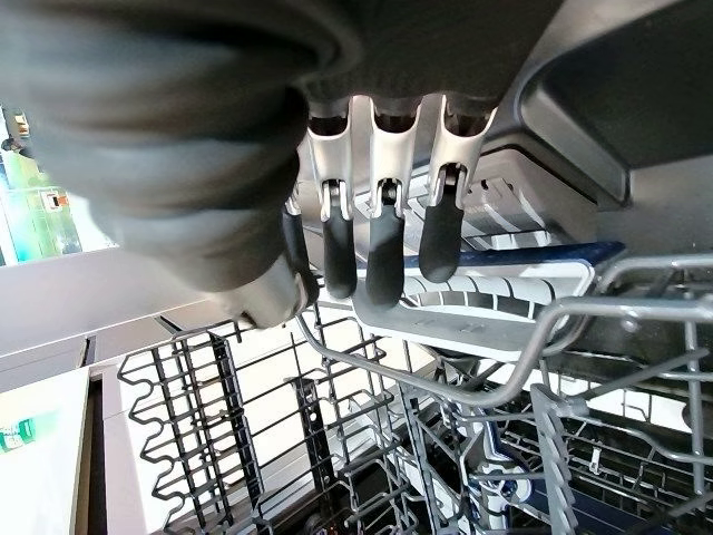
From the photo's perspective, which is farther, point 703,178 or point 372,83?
point 703,178

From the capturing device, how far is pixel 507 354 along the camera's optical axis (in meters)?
0.150

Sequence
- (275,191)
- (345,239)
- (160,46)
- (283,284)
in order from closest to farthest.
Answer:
(160,46) < (275,191) < (283,284) < (345,239)

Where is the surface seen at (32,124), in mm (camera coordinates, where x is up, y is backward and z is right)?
(22, -48, -42)

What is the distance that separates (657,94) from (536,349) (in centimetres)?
8.9

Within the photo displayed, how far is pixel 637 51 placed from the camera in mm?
97

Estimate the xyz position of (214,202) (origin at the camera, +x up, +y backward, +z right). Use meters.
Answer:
(0.014, -0.058, -0.021)

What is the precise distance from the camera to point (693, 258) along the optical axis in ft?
0.389

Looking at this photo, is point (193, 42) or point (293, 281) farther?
point (293, 281)

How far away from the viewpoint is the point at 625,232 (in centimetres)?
16.4

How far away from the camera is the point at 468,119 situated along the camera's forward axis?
0.097m

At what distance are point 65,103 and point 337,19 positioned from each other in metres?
0.038

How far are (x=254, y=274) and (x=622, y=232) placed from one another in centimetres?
17.4

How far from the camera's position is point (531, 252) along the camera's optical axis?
0.160 m

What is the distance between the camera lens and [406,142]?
0.111m

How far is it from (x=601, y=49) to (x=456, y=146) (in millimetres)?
47

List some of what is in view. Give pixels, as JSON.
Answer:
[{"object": "dishwasher rack", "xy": [333, 447]}]

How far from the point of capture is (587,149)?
0.137 m
